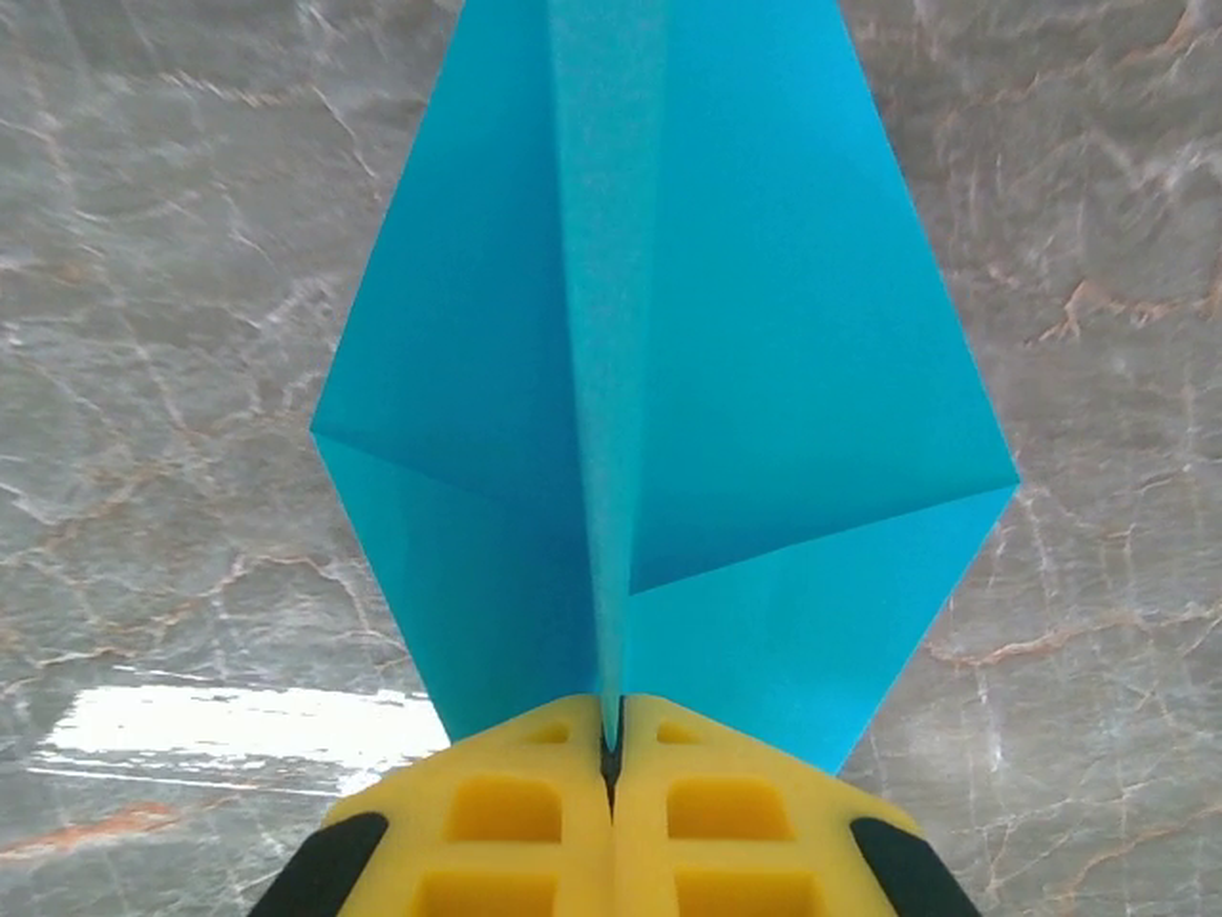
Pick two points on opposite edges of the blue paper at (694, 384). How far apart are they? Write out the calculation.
Physical span ≈ 9.7 cm
Edges: (327, 384), (980, 384)
Apparent span = 980 - 327 = 653 px
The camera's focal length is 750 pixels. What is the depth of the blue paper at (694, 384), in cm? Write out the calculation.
Distance from the camera = focal length * physical span / apparent span = 750 * 9.7 / 653 = 11.1 cm
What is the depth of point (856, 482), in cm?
10.9
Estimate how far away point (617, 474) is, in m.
0.105
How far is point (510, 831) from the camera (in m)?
0.072
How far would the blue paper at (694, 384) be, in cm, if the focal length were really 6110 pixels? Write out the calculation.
Distance from the camera = focal length * physical span / apparent span = 6110 * 9.7 / 653 = 90.8 cm
